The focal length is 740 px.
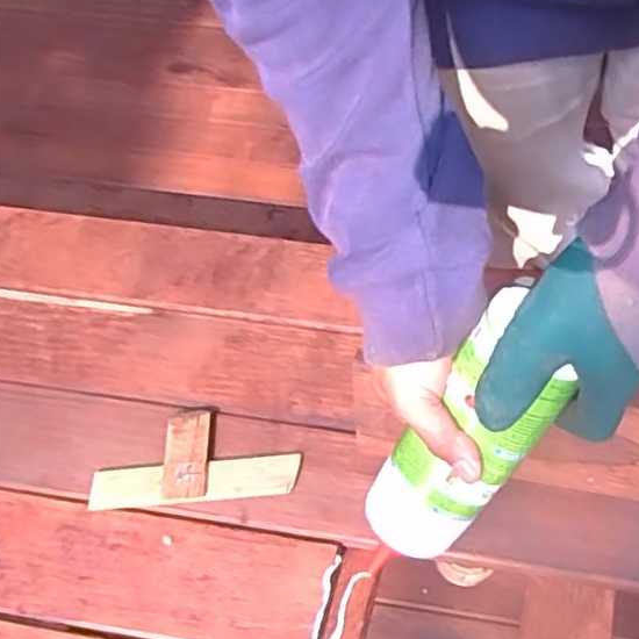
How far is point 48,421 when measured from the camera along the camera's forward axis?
2.097 ft

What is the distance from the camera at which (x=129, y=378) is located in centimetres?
65.0

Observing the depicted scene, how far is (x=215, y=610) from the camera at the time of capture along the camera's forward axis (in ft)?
1.69

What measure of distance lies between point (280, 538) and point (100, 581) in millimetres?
128

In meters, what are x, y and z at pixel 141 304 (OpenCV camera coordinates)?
(-0.146, -0.006, 0.691)

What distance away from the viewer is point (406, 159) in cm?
39.6

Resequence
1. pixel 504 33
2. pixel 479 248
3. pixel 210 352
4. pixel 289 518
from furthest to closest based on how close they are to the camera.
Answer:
pixel 210 352, pixel 289 518, pixel 504 33, pixel 479 248

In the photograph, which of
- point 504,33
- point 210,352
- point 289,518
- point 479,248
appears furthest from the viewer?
point 210,352

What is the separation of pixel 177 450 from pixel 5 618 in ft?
0.53

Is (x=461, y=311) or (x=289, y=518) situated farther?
(x=289, y=518)

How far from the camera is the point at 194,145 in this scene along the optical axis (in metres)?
1.42

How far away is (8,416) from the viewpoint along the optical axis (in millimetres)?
649

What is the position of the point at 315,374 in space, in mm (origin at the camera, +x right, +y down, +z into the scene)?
(0, 48, 618)

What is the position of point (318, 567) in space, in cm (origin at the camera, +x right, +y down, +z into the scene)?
(0.1, 17.8, 51.9)

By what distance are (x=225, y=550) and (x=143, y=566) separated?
0.06 m

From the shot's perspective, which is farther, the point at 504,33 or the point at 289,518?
the point at 289,518

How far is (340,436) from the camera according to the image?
0.58 m

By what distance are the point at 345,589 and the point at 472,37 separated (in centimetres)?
38.2

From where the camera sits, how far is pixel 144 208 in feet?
4.46

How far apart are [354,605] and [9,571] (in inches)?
9.74

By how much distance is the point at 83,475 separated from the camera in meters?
0.60

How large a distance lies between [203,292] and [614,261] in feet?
1.41
